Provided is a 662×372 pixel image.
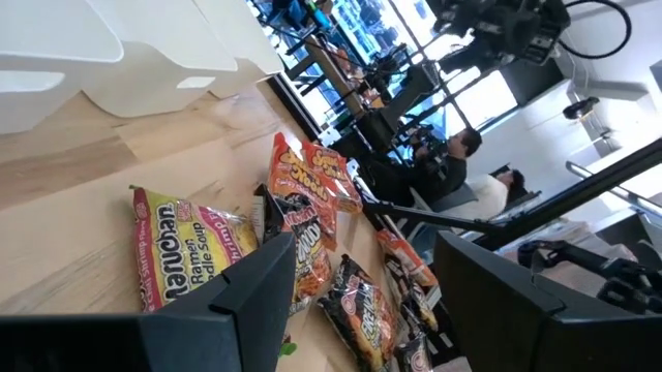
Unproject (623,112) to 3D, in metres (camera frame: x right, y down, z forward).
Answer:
(2.235, -0.601, 2.561)

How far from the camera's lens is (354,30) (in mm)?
3051

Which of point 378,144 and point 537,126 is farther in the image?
point 537,126

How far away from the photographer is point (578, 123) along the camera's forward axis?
9.515 ft

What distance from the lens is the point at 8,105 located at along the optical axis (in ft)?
0.58

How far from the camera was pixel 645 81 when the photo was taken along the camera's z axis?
2.30 m

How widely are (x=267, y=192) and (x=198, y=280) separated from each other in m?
0.11

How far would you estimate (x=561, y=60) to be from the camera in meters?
2.81

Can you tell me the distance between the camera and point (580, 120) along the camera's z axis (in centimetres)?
288.3

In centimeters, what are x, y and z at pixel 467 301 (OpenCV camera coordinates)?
(3.4, 2.8, 8.4)

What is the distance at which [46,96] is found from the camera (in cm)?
19.0

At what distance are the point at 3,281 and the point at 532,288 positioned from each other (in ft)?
0.74

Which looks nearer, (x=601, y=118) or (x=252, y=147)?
(x=252, y=147)

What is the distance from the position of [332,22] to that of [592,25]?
79.68 inches

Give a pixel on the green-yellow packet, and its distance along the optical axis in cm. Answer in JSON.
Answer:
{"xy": [186, 243], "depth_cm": 24.0}

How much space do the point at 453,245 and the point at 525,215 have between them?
77.1 cm

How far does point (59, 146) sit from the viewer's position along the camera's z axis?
0.23 m

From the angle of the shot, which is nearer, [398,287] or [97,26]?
[97,26]
